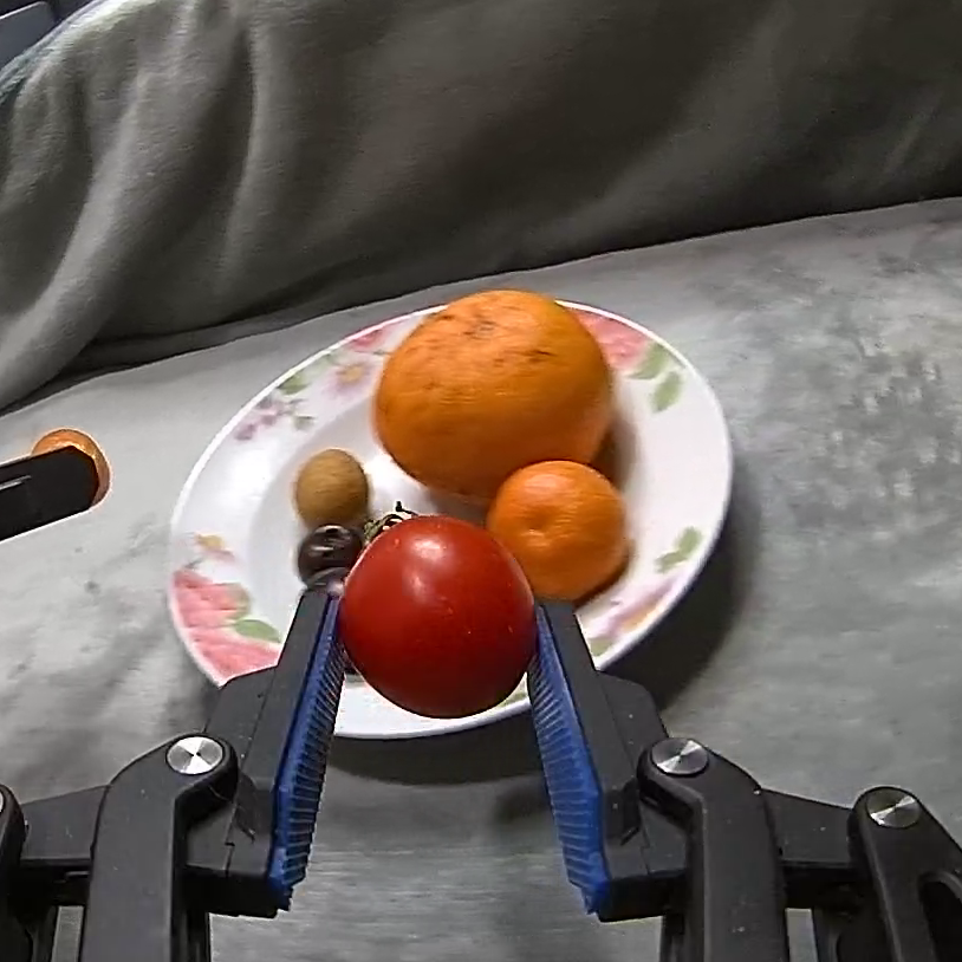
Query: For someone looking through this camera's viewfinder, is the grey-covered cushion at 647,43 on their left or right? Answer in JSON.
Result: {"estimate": "right"}
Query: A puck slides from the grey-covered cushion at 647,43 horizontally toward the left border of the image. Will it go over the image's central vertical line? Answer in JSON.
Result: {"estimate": "yes"}
